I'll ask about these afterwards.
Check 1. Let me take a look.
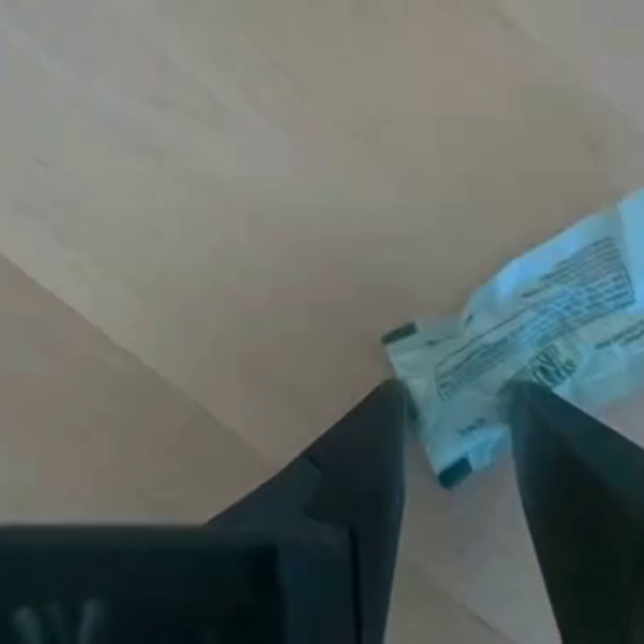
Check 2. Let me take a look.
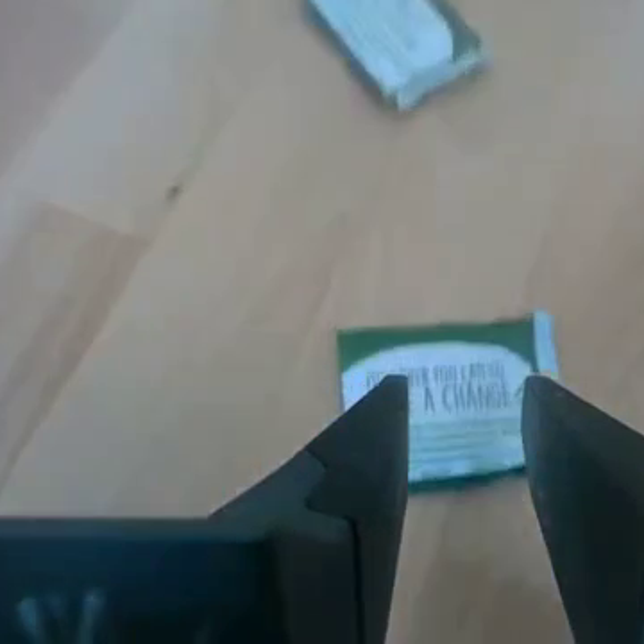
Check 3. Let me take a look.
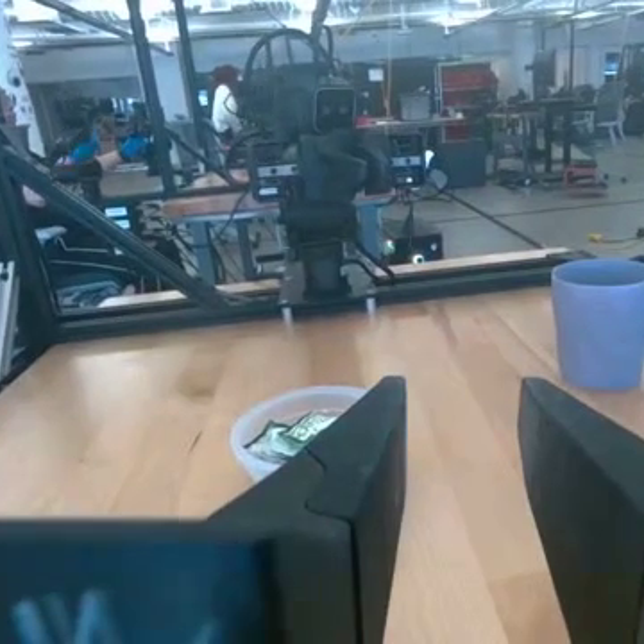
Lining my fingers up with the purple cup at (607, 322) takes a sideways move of 6 in to the right.
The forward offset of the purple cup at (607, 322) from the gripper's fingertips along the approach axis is 14 in.
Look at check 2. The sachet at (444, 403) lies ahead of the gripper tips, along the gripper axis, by 1 in.
